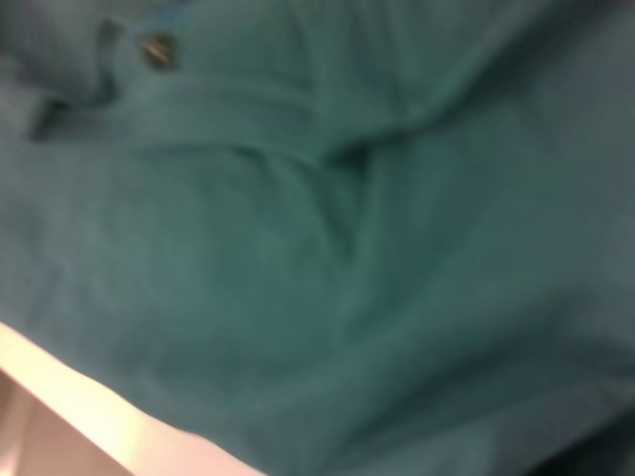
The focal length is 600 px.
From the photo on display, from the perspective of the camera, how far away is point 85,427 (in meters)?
0.34

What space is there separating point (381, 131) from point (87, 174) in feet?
0.56

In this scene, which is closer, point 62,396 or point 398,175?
point 398,175

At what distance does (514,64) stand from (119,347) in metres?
0.22

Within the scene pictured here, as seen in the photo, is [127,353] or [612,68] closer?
[612,68]

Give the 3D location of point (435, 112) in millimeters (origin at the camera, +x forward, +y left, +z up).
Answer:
(232, -43, 49)

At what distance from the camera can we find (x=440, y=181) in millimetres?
234

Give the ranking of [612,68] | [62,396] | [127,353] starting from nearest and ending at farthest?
[612,68] → [127,353] → [62,396]

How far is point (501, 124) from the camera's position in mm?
227

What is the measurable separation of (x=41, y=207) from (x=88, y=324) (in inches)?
3.09

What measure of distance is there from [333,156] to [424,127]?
0.132 feet

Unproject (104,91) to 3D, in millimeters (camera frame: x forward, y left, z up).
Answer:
(329, 119, 81)

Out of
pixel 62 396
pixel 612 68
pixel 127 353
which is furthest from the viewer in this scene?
pixel 62 396

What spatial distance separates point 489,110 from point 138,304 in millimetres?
187

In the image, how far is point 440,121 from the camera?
0.767 feet

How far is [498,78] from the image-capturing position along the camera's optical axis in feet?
0.73

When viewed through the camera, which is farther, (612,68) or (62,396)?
(62,396)

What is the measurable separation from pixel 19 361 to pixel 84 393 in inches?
2.44

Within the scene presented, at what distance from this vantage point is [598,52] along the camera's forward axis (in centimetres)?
21.1

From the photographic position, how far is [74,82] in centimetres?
34.1

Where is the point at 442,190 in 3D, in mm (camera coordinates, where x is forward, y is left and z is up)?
(234, -46, 19)

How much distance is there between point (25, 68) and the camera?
1.181 ft

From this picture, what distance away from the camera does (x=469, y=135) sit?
232mm
